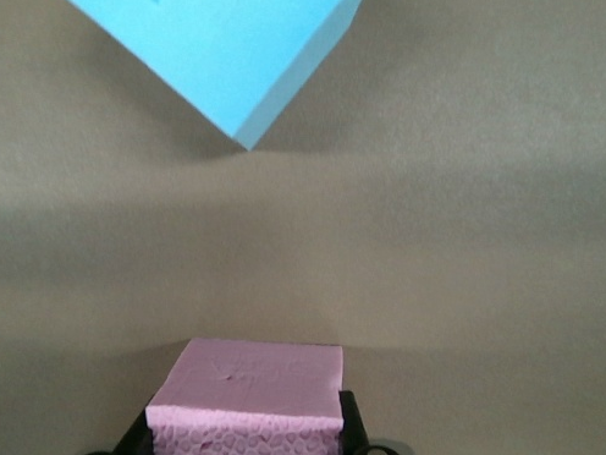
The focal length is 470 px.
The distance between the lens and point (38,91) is 175 millimeters.
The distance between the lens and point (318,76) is 179 millimeters.
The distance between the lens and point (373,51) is 179 millimeters.
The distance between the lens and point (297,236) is 183 millimeters.
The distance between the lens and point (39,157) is 177 millimeters.
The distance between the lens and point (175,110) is 176 millimeters.
